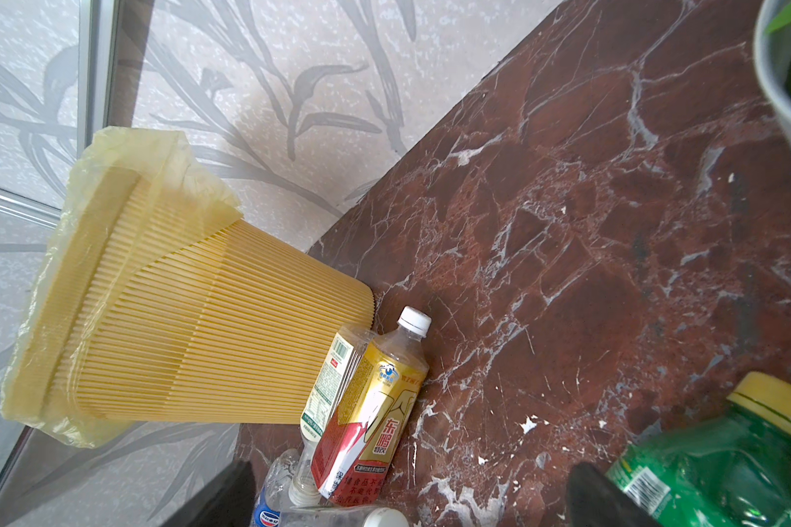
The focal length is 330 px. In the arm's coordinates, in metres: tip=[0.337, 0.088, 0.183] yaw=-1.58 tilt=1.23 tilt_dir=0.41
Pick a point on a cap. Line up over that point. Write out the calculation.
Cap: pixel (765, 395)
Going straight down, the gripper lands at: (631, 492)
Offset right in the picture ~ 0.074 m
Offset up in the picture ~ 0.032 m
Picture right, in the arm's axes = (cos(yaw), sin(yaw)) = (cos(-1.58), sin(-1.58)) = (-0.009, -1.000)
Picture up, in the arm's axes = (-sin(yaw), cos(yaw)) = (1.000, -0.009)
Move = offset right * picture right + offset up * picture up = 0.074 * (-0.009, -1.000) + 0.032 * (1.000, -0.009) = (0.031, -0.074) m
New position = tip + move = (0.337, 0.088) + (0.031, -0.074) = (0.368, 0.014) m
Length of the move = sqrt(0.031**2 + (-0.074)**2) = 0.080 m
Lined up to begin with (within 0.02 m)? 0.080 >= 0.02, so no
